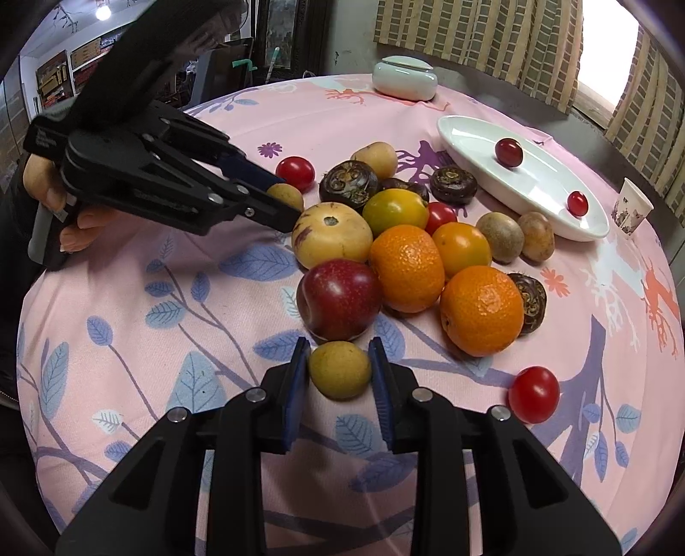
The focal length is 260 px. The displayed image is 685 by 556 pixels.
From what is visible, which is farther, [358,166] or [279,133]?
[279,133]

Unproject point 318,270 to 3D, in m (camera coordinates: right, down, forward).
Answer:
(-0.009, -0.004, 0.116)

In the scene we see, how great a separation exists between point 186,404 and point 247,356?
0.040 meters

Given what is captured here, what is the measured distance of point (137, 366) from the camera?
106 mm

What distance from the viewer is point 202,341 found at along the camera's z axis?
0.400ft

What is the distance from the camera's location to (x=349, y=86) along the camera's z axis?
0.448 m

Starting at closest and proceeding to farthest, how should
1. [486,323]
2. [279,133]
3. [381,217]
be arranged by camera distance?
[486,323] < [381,217] < [279,133]

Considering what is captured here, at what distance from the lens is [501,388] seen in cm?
11.6

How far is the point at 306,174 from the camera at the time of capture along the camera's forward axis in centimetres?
19.1

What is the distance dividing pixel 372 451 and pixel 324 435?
2.3 centimetres

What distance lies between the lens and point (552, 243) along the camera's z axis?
156mm

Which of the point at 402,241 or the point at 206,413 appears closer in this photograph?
the point at 206,413

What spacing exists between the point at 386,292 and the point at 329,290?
1.26 inches

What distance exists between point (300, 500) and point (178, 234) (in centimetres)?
18.1

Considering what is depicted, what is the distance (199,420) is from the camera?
2.58 inches

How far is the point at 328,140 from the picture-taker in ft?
0.864

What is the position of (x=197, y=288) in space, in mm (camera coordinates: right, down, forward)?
(-84, 6, 141)

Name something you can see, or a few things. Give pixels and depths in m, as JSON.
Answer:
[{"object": "red plum", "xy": [338, 298], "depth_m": 0.108}, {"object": "loose cherry tomato", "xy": [534, 394], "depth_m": 0.094}]
